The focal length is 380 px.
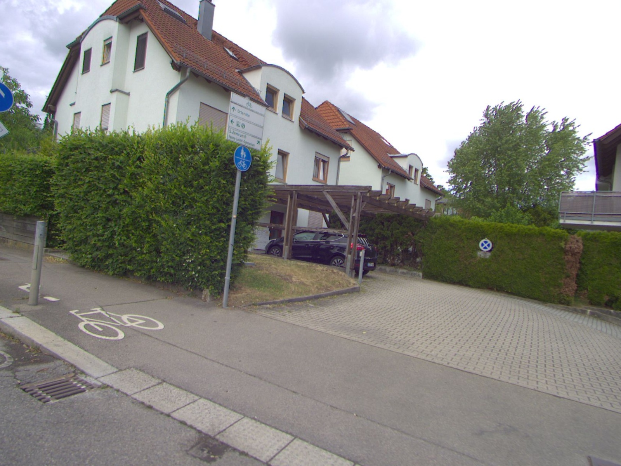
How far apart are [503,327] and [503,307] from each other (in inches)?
122

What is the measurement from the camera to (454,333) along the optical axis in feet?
22.7

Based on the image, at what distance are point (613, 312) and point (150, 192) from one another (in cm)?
1392

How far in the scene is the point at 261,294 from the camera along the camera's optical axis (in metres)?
7.56

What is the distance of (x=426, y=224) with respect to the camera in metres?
15.3

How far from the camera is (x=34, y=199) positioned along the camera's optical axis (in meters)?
10.2

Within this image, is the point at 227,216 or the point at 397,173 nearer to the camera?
the point at 227,216

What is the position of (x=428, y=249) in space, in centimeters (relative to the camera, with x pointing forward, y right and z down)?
(1525, 464, 62)

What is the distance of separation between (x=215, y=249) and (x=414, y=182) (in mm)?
24958

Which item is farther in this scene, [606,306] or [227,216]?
[606,306]

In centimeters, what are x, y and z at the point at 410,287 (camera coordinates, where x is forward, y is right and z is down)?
(1206, 310, 166)

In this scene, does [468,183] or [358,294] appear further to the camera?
[468,183]

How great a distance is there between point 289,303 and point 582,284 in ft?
36.0

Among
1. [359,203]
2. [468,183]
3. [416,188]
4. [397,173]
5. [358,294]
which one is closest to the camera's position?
[358,294]

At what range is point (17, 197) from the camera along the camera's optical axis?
10.4 meters

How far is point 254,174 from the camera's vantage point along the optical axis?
730 cm

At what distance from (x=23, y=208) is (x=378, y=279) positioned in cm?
1061

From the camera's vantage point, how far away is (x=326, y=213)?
59.1 feet

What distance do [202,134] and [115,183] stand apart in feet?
7.30

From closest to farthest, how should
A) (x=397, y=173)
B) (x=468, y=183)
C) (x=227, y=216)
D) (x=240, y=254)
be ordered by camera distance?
1. (x=227, y=216)
2. (x=240, y=254)
3. (x=397, y=173)
4. (x=468, y=183)

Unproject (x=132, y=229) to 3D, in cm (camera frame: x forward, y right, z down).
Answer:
(731, -347, -7)

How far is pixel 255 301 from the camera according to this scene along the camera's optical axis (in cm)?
709

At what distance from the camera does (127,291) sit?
7.00 meters
